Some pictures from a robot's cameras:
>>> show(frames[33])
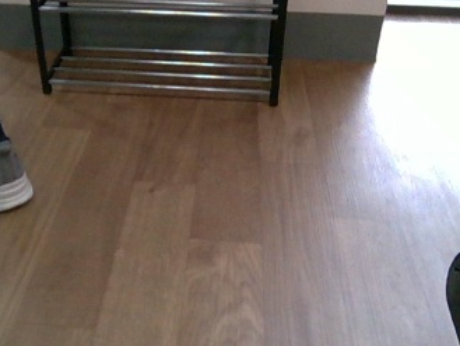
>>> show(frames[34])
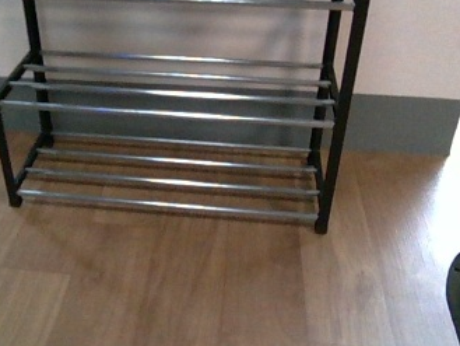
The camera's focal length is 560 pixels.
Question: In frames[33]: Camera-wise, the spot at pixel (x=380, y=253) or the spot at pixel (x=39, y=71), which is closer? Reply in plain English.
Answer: The spot at pixel (x=380, y=253) is closer to the camera.

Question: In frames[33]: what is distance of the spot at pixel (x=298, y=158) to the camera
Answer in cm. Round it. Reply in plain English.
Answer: It's roughly 106 cm from the lens.

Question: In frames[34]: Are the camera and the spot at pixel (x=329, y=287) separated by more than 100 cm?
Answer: no

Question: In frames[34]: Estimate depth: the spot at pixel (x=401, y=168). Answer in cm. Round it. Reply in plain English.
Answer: 101 cm or so.

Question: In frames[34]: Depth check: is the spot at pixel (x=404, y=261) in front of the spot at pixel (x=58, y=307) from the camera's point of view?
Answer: no

